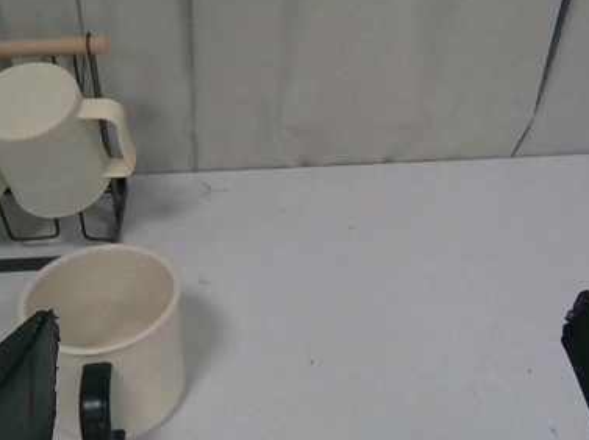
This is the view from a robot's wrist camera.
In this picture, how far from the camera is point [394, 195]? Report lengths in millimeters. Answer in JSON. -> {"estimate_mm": 613}
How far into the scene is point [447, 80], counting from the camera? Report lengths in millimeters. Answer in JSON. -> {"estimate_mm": 594}
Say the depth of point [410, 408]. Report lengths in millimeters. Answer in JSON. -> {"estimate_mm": 409}
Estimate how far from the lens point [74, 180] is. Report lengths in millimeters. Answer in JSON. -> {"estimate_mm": 449}
